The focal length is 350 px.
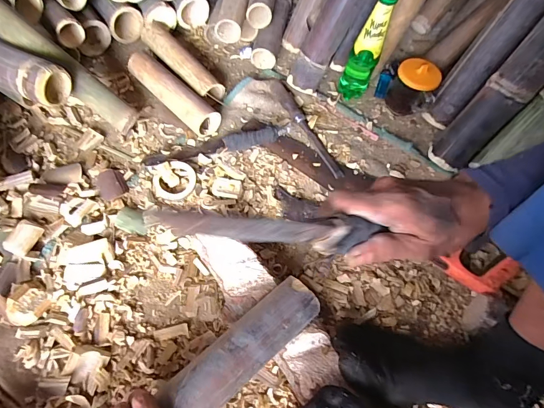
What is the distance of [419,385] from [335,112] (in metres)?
0.498

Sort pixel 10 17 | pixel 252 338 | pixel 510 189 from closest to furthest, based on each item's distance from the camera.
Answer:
1. pixel 510 189
2. pixel 252 338
3. pixel 10 17

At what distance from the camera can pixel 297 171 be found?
2.107 feet

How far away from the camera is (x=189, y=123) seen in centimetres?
63.1

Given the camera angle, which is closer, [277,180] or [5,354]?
[5,354]

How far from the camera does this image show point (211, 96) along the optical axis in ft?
2.185

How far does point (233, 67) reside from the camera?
75.7 cm

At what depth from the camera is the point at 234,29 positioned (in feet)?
2.279

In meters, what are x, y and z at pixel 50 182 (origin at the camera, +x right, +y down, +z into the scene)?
(-0.380, -0.037, 0.562)

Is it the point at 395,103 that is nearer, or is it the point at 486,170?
the point at 486,170

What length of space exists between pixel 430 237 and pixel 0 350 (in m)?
0.523

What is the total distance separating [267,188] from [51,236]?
36.2cm

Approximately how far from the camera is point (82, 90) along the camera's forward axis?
0.575 meters

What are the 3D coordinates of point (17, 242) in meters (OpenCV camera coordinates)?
(-0.392, 0.059, 0.498)

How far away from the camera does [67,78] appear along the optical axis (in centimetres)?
53.1

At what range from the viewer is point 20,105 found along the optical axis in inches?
24.24

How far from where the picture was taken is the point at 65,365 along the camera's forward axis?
43.0cm

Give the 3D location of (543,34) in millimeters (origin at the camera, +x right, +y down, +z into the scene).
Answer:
(381, -242, 540)

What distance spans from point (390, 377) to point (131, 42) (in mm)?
783

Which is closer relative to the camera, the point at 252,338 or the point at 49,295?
the point at 252,338

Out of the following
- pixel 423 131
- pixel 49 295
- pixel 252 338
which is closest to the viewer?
pixel 252 338

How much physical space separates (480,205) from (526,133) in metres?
0.376

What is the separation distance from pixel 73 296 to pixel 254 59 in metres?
0.580
